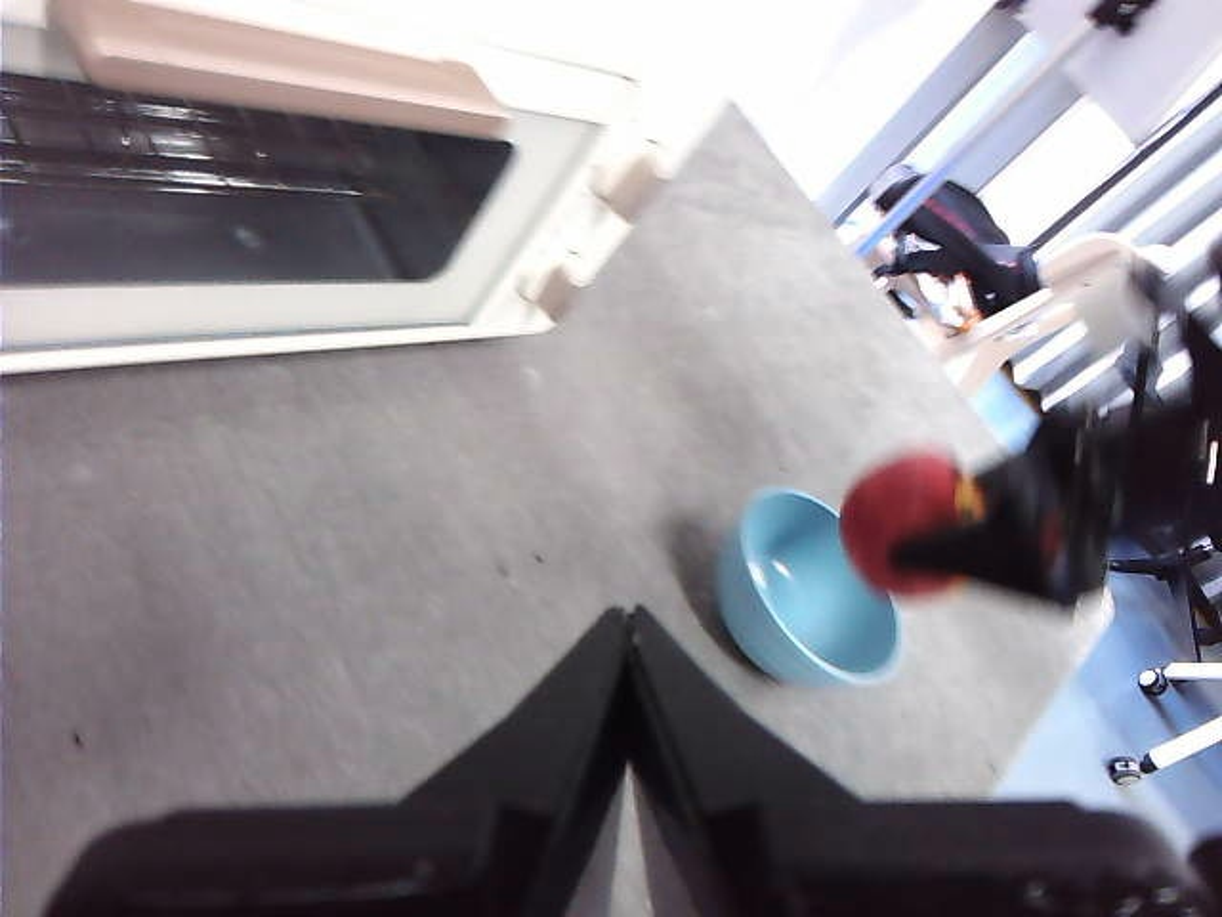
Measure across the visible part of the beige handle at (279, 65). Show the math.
Real size ≈ 12.7 cm
Edge pixels: (66, 37), (489, 93)
Apparent size = √((489 − 66)² + (93 − 37)²) = 427 px
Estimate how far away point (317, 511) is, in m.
0.395
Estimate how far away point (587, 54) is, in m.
0.337
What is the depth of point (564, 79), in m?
0.341
